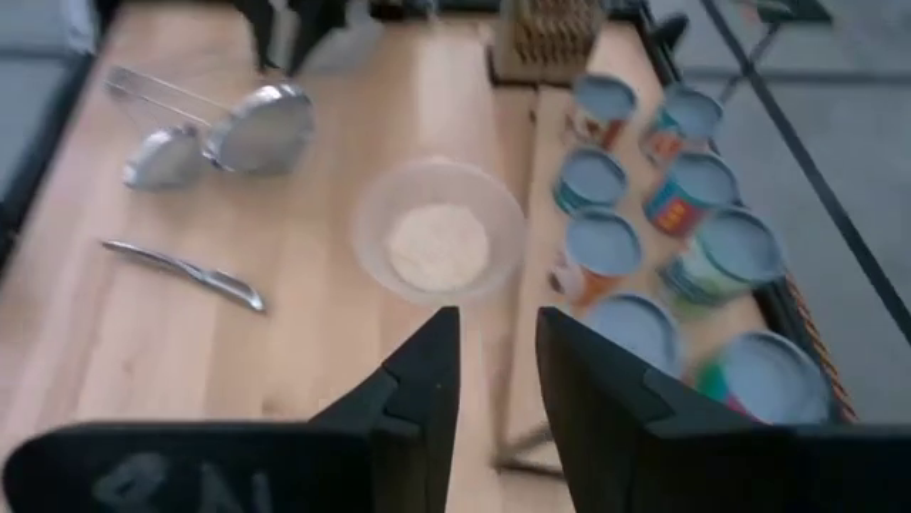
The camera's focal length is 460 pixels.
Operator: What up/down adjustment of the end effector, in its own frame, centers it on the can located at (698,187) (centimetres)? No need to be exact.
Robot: The gripper's vertical error to the can located at (698,187), expressed in its own frame, is 3 cm down.
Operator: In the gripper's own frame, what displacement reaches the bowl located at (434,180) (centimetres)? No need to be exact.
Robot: Shift 3 cm left, 4 cm down and 37 cm forward.
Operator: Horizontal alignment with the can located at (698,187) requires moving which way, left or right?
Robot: Right, that's it.
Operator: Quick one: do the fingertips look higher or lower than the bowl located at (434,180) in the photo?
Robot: In the photo, the fingertips appear lower than the bowl located at (434,180).
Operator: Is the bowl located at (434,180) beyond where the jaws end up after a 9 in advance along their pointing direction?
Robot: yes
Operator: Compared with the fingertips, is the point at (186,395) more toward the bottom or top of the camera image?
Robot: The point at (186,395) is nearer the bottom of the camera image than the fingertips.
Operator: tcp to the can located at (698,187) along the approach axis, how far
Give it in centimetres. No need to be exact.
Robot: 31 cm along the approach axis.
